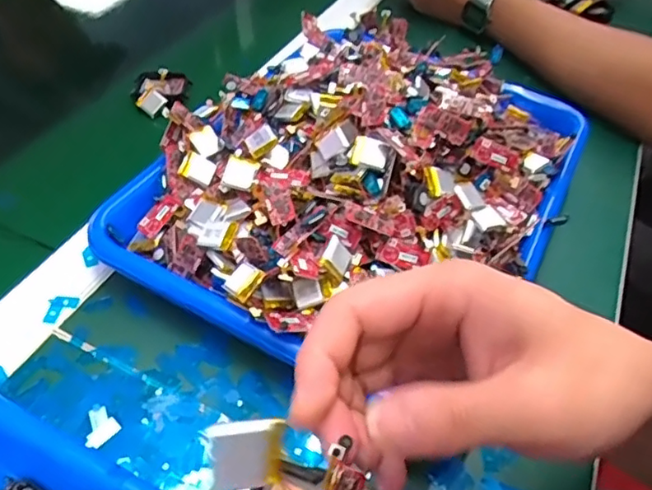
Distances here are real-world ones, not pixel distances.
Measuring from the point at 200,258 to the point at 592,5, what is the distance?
561mm

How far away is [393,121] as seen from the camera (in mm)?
357

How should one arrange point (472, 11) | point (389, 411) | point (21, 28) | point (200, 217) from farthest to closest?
point (21, 28)
point (472, 11)
point (200, 217)
point (389, 411)

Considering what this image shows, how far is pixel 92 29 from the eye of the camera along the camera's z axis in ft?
7.322

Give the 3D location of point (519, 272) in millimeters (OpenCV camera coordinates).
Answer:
(115, 16, 347)

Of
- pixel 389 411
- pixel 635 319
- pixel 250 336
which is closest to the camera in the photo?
pixel 389 411

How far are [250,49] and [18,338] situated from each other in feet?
3.682

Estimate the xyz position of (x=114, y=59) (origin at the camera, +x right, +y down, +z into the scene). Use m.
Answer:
(-0.416, -0.365, 1.142)

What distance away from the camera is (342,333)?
0.640ft

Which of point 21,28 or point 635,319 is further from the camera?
point 21,28

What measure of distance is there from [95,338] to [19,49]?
1023 mm

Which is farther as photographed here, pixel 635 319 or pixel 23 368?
pixel 635 319

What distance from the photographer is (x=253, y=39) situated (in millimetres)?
1307

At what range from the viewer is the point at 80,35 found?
114.0 centimetres

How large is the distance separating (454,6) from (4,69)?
37.84 inches

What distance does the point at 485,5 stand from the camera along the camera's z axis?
592mm

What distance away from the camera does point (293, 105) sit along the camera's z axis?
400 mm

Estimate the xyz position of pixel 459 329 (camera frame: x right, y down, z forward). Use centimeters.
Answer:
(4.6, 2.9, 20.2)

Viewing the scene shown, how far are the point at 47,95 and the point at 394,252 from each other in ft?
3.596

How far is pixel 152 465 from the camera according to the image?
11.32 inches

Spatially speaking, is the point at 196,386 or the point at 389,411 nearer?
the point at 389,411

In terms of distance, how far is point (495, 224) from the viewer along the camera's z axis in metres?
0.357

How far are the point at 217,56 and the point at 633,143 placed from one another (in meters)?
1.059
